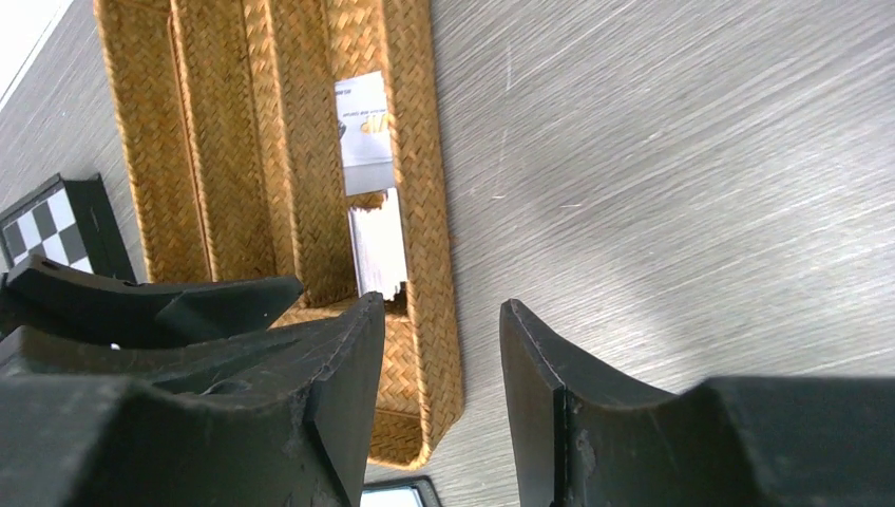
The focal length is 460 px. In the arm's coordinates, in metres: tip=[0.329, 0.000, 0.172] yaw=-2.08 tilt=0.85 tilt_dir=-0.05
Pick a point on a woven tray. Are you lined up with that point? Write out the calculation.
Woven tray: pixel (225, 68)
Going straight down, the gripper lands at: (557, 250)
Error right in the image ≈ -0.252 m
Error up in the image ≈ 0.130 m
Image right, in the arm's axes = (cos(yaw), sin(yaw)) = (cos(-2.08), sin(-2.08)) = (-0.487, -0.873)
Image up, in the arm's axes = (-sin(yaw), cos(yaw)) = (0.873, -0.487)
Move = error right × image right + error up × image up = -0.252 × (-0.487, -0.873) + 0.130 × (0.873, -0.487) = (0.236, 0.157) m
Goal = tip + move = (0.329, 0.000) + (0.236, 0.157) = (0.565, 0.157) m
Distance to move = √(0.236² + 0.157²) = 0.283 m
Lined up (within 0.02 m)? 0.283 ≥ 0.02, so no
